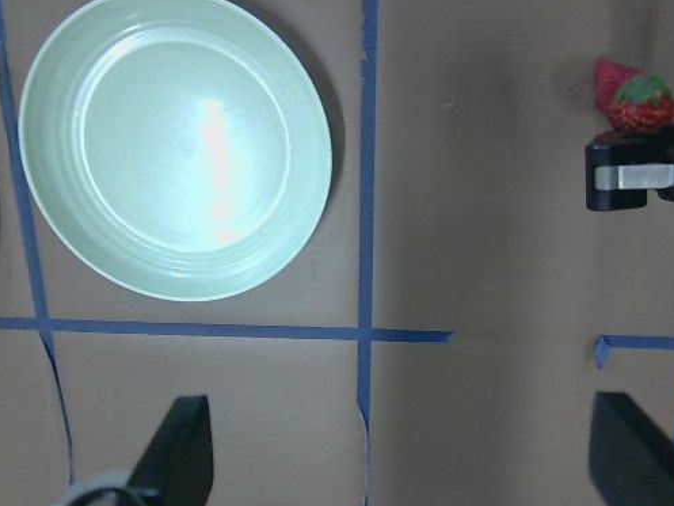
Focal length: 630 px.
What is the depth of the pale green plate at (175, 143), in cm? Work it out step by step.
True size ≈ 19.9 cm
Edges: (58, 27), (291, 260)
Size in the image = √((291 - 58)² + (260 - 27)²) = 330 px
Depth = focal length × true size / size in the image = 630 × 19.9 / 330 = 38.0 cm
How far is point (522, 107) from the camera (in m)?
0.406
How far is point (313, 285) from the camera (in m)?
0.451
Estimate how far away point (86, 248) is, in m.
0.426
